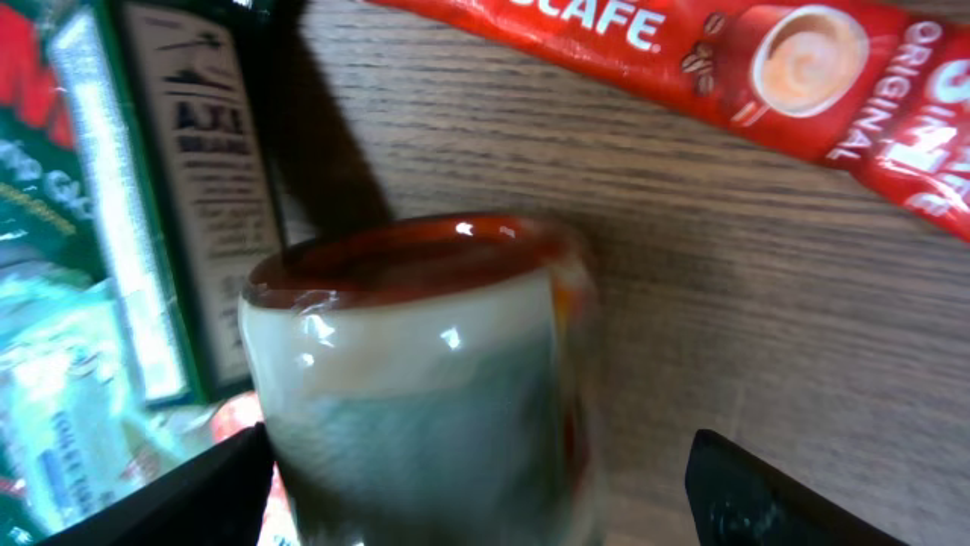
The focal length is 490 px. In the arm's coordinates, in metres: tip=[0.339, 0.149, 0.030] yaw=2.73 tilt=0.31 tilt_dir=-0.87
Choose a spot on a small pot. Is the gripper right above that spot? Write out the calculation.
Small pot: at (417, 379)
Going straight down, the gripper lands at: (479, 451)
Gap right in the image ≈ -0.004 m
Gap up in the image ≈ 0.026 m
Image right, in the arm's axes = (cos(yaw), sin(yaw)) = (cos(2.73), sin(2.73)) = (-0.916, 0.400)
Image up, in the arm's axes = (-sin(yaw), cos(yaw)) = (-0.400, -0.916)
Move = gap right × image right + gap up × image up = -0.004 × (-0.916, 0.400) + 0.026 × (-0.400, -0.916) = (-0.007, -0.025) m
New position = tip + move = (0.339, 0.149) + (-0.007, -0.025) = (0.332, 0.124) m
Distance to move = √((-0.007)² + (-0.025)²) = 0.026 m
Lined up (within 0.02 m)? 0.026 ≥ 0.02, so no
